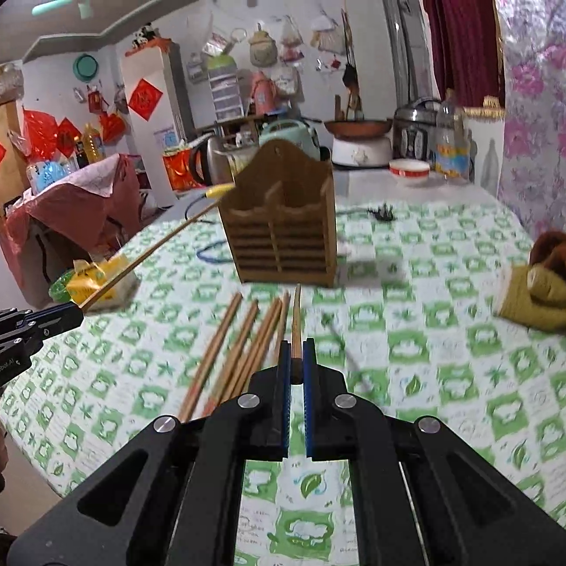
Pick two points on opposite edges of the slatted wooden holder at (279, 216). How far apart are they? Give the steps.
Actual size ≈ 19.7 cm
Opposite edges: (275, 140), (278, 282)
Size in pixels = √((278 − 275)² + (282 − 140)²) = 142 px
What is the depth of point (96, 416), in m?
0.224
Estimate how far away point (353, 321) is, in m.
0.309
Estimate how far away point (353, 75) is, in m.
1.746
